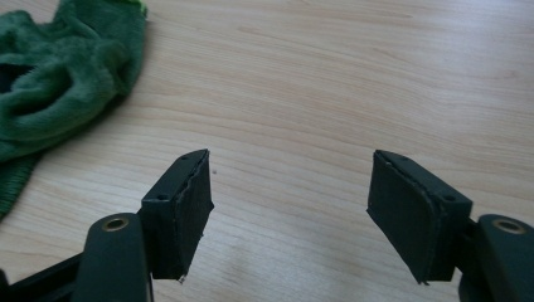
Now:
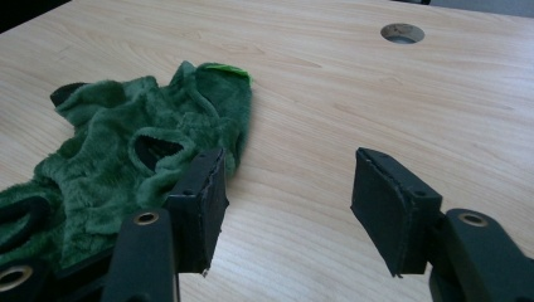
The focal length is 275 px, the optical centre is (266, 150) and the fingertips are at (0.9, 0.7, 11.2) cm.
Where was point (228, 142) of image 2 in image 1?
[103, 58]
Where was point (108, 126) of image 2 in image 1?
out of view
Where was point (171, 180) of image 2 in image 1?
[26, 98]
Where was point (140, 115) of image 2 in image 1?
[7, 49]
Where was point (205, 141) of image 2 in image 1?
[78, 60]
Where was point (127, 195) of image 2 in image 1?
out of view
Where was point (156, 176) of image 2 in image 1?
[6, 95]
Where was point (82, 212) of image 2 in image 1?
out of view
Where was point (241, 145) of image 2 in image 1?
[130, 70]
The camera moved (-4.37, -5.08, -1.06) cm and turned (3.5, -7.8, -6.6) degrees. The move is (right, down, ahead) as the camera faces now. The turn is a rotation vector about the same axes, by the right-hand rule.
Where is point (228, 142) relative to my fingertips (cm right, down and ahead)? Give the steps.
Match in image 1: (103, 58)
Lens distortion: small
With the camera's turn undone = (103, 58) rotated by (-3.5, 7.8, 6.6) degrees = (162, 67)
Shift in y = 67 − 142 = -75 px
Pixels from centre = 67 − 150 = -83 px
Depth = (focal length × move down − pixels from centre × move ahead) / shift = (275 × (-5.08) − (-83) × (-1.06)) / (-75) = (-1397 − 87.98) / (-75) = -1484.98 / (-75) = 19.8 cm
Right of the camera = (x − centre x) × depth / focal length = (228 − 266) × 19.8 / 275 = -2.7 cm
Down from the camera = (y − centre y) × depth / focal length = (142 − 150) × 19.8 / 275 = -0.6 cm
From the fingertips = (right, down, depth) − fingertips = (-2.7, -0.6, 19.8) − (0.9, 0.7, 11.2) = (-3.6, -1.3, 8.6) cm
Is that point where the fingertips would close? no
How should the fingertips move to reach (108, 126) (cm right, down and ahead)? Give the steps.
Match in image 1: out of view, so can't triangulate
Depth by eye ≈ 22.0 cm
Right of the camera = (x − centre x) × depth / focal length = (108 − 266) × 22.0 / 275 = -12.6 cm
Down from the camera = (y − centre y) × depth / focal length = (126 − 150) × 22.0 / 275 = -1.9 cm
From the fingertips = (right, down, depth) − fingertips = (-12.6, -1.9, 22.0) − (0.9, 0.7, 11.2) = (-13.5, -2.6, 10.8) cm
Is that point where the fingertips would close? no
